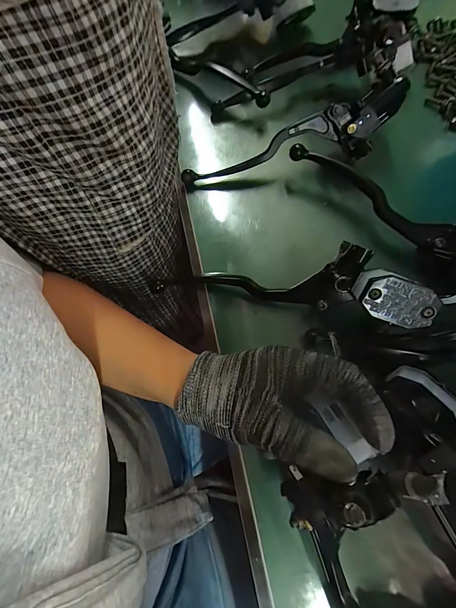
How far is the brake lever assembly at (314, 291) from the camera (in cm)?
29.5
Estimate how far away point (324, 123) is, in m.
0.32
